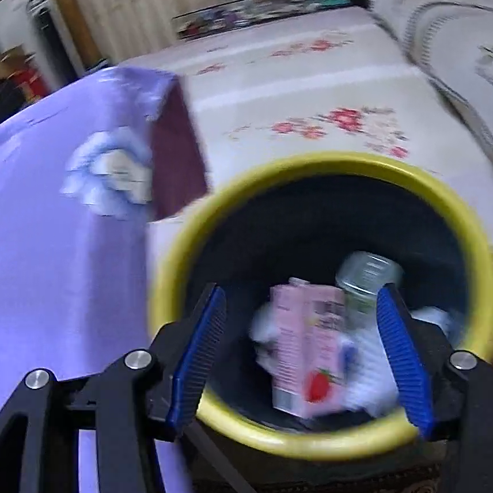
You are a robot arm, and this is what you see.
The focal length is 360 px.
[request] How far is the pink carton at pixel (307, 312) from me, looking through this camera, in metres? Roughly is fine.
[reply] Approximately 0.29 metres
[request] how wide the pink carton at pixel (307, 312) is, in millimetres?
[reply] Approximately 58 millimetres
